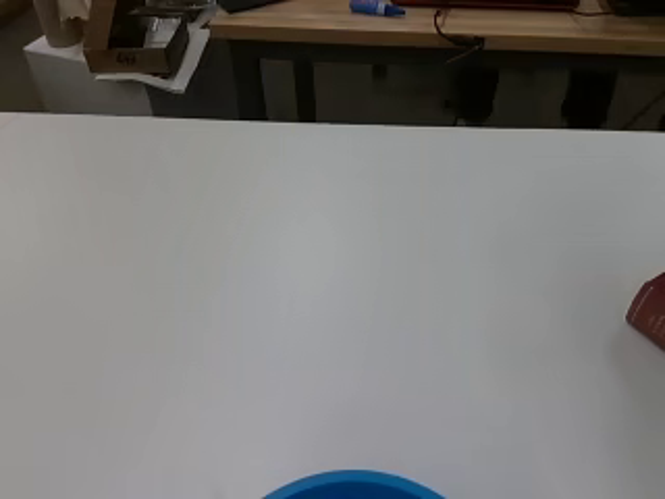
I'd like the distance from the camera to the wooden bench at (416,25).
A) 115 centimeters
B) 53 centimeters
A) 115 centimeters

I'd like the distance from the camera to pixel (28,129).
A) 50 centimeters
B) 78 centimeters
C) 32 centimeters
B) 78 centimeters

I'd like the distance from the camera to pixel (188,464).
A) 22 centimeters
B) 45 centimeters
B) 45 centimeters

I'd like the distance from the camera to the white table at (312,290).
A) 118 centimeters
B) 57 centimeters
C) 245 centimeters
B) 57 centimeters

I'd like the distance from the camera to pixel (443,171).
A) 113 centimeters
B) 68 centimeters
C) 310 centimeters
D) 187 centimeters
B) 68 centimeters

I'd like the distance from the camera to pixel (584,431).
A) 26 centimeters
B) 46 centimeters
B) 46 centimeters

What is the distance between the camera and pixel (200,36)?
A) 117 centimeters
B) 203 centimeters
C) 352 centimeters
A) 117 centimeters

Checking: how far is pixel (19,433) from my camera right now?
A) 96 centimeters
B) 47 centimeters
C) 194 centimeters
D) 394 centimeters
B) 47 centimeters

